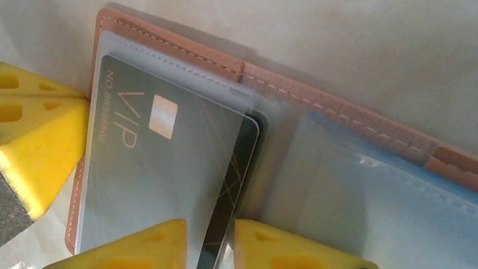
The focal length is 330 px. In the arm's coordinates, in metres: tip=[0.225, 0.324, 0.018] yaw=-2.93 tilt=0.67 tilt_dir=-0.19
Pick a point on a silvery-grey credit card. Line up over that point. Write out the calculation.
Silvery-grey credit card: at (159, 165)
Where the gripper would land: (212, 235)
Gap right in the picture ≈ -0.018 m
Gap up in the picture ≈ 0.018 m
Picture right, in the arm's axes = (cos(yaw), sin(yaw)) = (cos(-2.93), sin(-2.93)) = (-0.978, -0.210)
Picture up, in the arm's axes = (-sin(yaw), cos(yaw)) = (0.210, -0.978)
Move = gap right * picture right + gap up * picture up = -0.018 * (-0.978, -0.210) + 0.018 * (0.210, -0.978) = (0.021, -0.014) m
Goal = tip + move = (0.225, 0.324) + (0.021, -0.014) = (0.246, 0.310) m
Length of the move = sqrt(0.021^2 + (-0.014)^2) = 0.025 m
Lined up before the move (within 0.02 m)? 0.025 >= 0.02, so no
